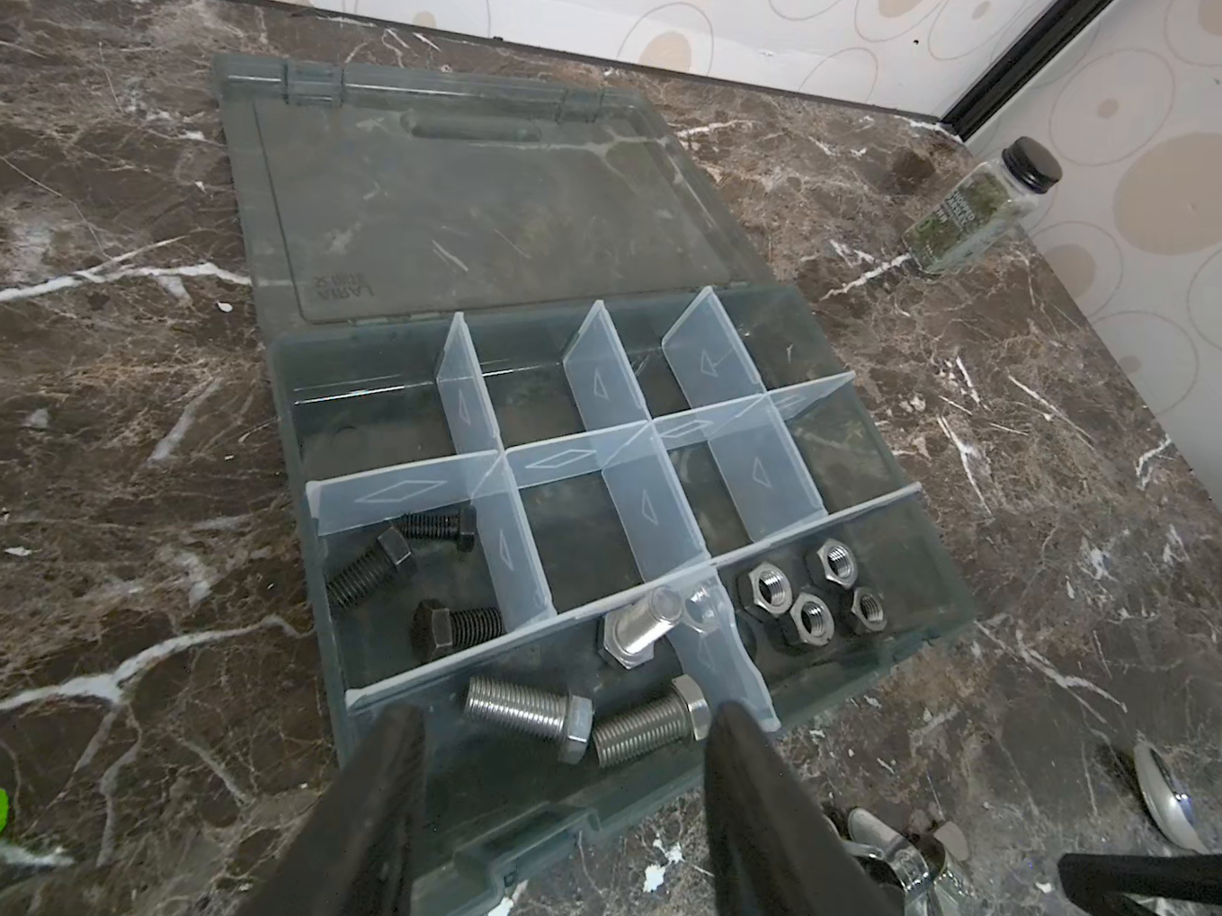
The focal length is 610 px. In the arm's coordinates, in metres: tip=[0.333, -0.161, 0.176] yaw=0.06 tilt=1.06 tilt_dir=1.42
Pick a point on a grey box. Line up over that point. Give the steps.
Grey box: at (528, 836)
Where the gripper would land: (401, 778)
Gap right in the image ~ 0.038 m
Gap up in the image ~ -0.016 m
Image right, in the arm's axes = (cos(yaw), sin(yaw)) = (cos(0.06), sin(0.06)) = (0.998, 0.060)
Image up, in the arm's axes = (-sin(yaw), cos(yaw)) = (-0.060, 0.998)
Move = gap right * image right + gap up * image up = 0.038 * (0.998, 0.060) + (-0.016) * (-0.060, 0.998) = (0.039, -0.014) m
Goal = tip + move = (0.333, -0.161) + (0.039, -0.014) = (0.372, -0.175) m
Distance to move = sqrt(0.039**2 + (-0.014)**2) = 0.041 m
Lined up before the move (within 0.02 m)? 0.041 >= 0.02, so no
